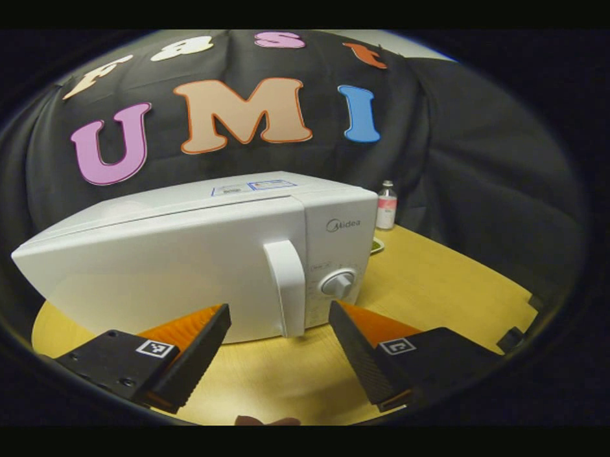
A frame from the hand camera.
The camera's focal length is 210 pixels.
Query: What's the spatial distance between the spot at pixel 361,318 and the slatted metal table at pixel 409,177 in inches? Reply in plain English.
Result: This image doesn't seem to have a slatted metal table in it.
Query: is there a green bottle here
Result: no
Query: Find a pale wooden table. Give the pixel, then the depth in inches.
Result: 442,279, 13.9 inches
